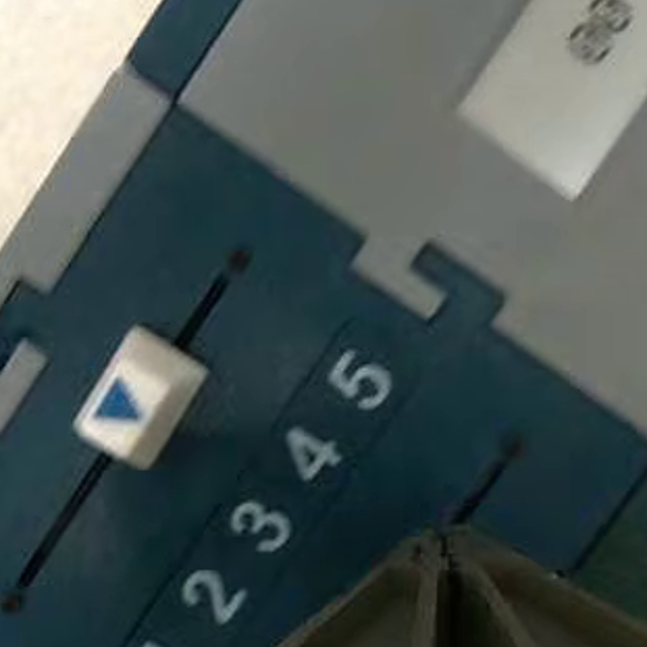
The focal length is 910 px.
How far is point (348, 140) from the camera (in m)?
0.14
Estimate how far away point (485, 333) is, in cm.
15.1
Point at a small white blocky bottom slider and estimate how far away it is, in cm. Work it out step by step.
Position in the image: (150, 381)
Edge pixels: (108, 451), (172, 344)
Size in the image = sqrt((172 - 108)**2 + (451 - 344)**2) = 125 px
True size ~ 1.9 cm
Distance from the camera = focal length * true size / size in the image = 910 * 1.9 / 125 = 13.8 cm
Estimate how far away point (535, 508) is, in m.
0.16
